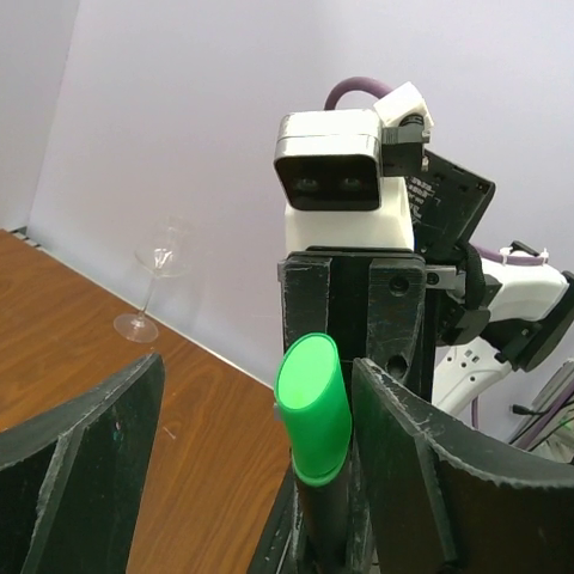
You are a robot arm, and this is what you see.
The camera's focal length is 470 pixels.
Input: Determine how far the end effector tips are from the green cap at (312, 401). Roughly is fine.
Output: 4 cm.
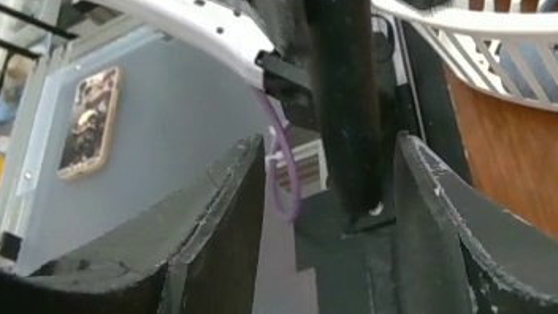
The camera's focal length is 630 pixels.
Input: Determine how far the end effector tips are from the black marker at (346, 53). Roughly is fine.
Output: 4 cm.
